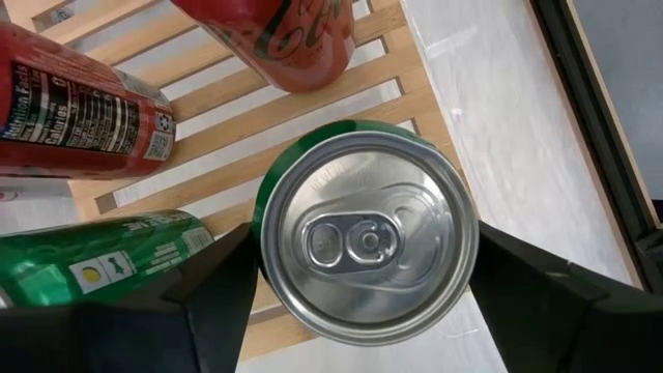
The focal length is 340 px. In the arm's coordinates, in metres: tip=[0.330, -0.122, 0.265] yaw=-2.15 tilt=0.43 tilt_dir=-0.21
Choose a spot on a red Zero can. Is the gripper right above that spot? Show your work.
Red Zero can: pixel (88, 125)
Going straight down, the gripper lands at: (363, 245)
Error right in the image ~ -0.122 m
Error up in the image ~ 0.047 m
Image right, in the arm's axes = (cos(yaw), sin(yaw)) = (cos(-2.15), sin(-2.15)) = (-0.547, -0.837)
Image up, in the arm's axes = (-sin(yaw), cos(yaw)) = (0.837, -0.547)
Move = error right * image right + error up * image up = -0.122 * (-0.547, -0.837) + 0.047 * (0.837, -0.547) = (0.106, 0.076) m
Target = tip + move = (0.330, -0.122) + (0.106, 0.076) = (0.436, -0.046) m
Distance to move = sqrt(0.106**2 + 0.076**2) = 0.130 m
Lined up (within 0.02 m)? 0.130 >= 0.02, so no
